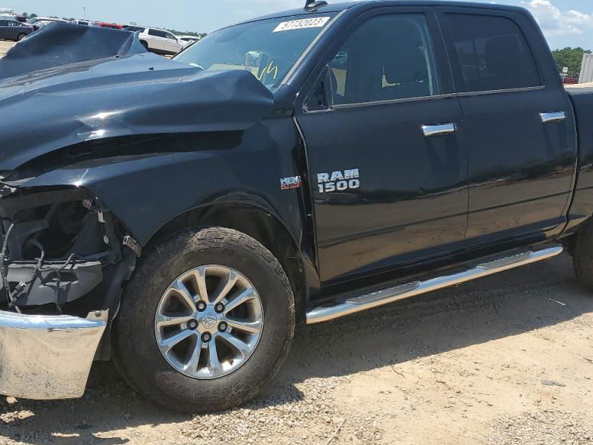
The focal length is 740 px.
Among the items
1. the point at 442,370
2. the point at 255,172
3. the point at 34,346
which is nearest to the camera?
the point at 34,346

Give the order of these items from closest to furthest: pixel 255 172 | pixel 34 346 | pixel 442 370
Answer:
1. pixel 34 346
2. pixel 255 172
3. pixel 442 370

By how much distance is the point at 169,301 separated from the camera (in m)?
3.45

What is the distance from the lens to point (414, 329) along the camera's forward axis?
16.0 feet

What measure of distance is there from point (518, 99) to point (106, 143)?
2821 mm

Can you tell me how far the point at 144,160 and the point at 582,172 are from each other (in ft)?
10.8

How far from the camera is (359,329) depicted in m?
4.79

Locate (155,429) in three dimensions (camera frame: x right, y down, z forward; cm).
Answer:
(-65, 95, 339)

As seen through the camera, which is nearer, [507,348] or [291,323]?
[291,323]

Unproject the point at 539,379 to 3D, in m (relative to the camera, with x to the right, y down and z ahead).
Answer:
(1.41, 0.91, 4.29)

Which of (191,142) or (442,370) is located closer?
(191,142)

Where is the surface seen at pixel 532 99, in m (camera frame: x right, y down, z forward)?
(1.57, -0.81, 4.92)

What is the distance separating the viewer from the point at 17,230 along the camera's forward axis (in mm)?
3308

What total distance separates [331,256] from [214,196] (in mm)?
799

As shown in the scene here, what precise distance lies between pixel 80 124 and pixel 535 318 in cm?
355

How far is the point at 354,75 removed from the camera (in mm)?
4157

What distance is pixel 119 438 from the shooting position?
10.8 ft

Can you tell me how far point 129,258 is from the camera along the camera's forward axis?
3304 millimetres

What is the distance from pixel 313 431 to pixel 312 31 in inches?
86.4

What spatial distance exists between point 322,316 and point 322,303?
0.16 meters

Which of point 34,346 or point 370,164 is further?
point 370,164

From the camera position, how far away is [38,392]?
3.11 m

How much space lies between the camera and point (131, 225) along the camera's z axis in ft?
10.6
